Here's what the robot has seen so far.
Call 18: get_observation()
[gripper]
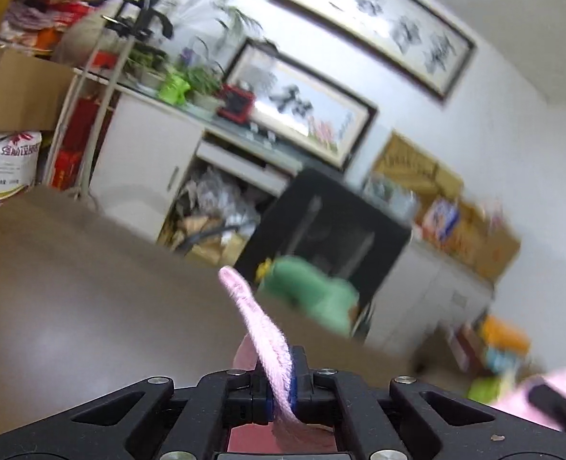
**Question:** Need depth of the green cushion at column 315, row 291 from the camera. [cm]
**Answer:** Depth: 105.7cm.

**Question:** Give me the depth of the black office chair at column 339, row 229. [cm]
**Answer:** Looks like 114.7cm.

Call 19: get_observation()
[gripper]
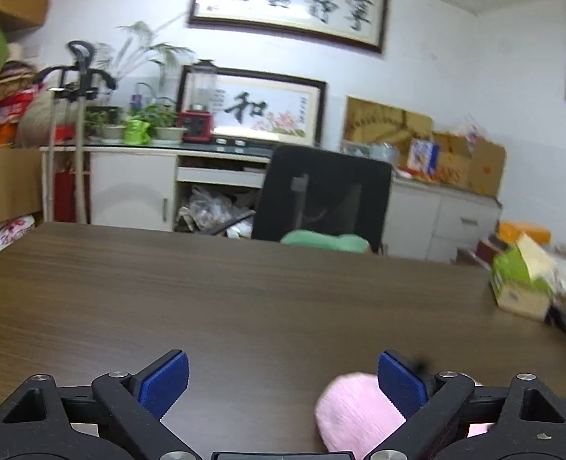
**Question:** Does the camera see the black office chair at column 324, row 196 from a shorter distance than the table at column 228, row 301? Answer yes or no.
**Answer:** no

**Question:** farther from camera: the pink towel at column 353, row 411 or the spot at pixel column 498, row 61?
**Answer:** The spot at pixel column 498, row 61 is more distant.

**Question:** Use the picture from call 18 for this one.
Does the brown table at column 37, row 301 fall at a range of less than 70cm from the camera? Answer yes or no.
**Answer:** yes

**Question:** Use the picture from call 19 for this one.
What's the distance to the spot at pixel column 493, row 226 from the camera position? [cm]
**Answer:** Maybe 170.2cm.

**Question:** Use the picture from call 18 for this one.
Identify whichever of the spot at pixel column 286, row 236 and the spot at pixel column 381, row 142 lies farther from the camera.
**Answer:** Looks like the spot at pixel column 381, row 142.

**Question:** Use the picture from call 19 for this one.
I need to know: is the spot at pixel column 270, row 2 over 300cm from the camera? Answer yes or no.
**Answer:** no

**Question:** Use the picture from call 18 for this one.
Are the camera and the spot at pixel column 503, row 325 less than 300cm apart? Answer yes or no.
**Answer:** yes

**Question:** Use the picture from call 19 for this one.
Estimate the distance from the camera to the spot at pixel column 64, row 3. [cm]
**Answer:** Around 165.6cm.

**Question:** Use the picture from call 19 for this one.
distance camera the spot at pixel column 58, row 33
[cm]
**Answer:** Depth: 171.2cm.

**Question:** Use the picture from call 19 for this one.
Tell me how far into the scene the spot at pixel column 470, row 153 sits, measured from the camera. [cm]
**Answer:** Approximately 167.1cm.

